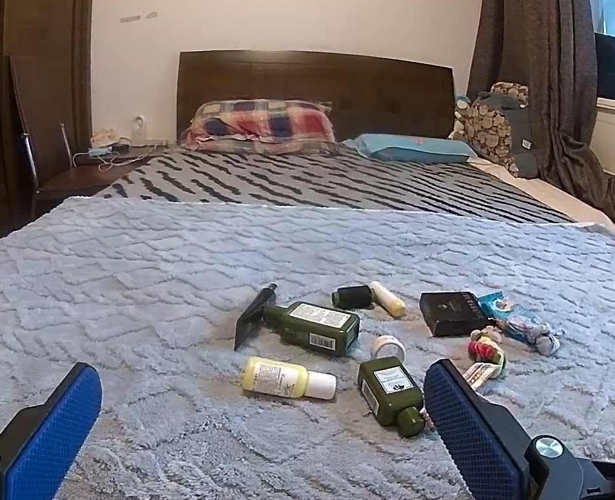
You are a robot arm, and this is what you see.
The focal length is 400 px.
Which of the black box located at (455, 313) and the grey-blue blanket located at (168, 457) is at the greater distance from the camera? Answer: black box
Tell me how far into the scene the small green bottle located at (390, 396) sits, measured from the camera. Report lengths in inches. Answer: 11.8
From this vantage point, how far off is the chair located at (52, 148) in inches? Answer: 56.9
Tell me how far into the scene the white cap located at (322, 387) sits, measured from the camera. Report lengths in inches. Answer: 12.8
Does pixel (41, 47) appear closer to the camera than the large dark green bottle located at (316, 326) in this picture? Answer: No.
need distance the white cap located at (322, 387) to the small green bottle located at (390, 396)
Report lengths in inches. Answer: 2.4
